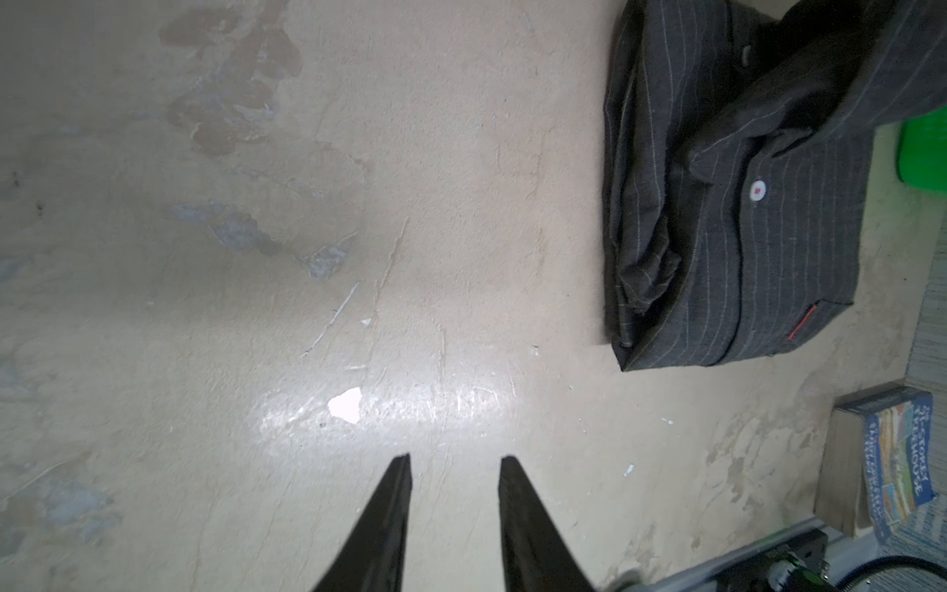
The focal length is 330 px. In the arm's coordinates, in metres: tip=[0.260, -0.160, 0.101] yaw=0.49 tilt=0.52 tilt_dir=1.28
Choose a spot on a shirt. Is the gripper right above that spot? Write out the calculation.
Shirt: at (800, 257)
Where the gripper would land: (387, 371)
Error right in the picture ~ 0.275 m
Error up in the picture ~ 0.055 m
Picture right, in the arm's axes = (cos(yaw), sin(yaw)) = (cos(0.49), sin(0.49)) = (0.882, 0.471)
Picture up, in the arm's axes = (-sin(yaw), cos(yaw)) = (-0.471, 0.882)
Move = error right * picture right + error up * picture up = 0.275 * (0.882, 0.471) + 0.055 * (-0.471, 0.882) = (0.217, 0.178) m
Target = tip + move = (0.260, -0.160) + (0.217, 0.178) = (0.477, 0.018) m
Distance to move = sqrt(0.217**2 + 0.178**2) = 0.281 m
Lined up (within 0.02 m)? 0.281 >= 0.02, so no
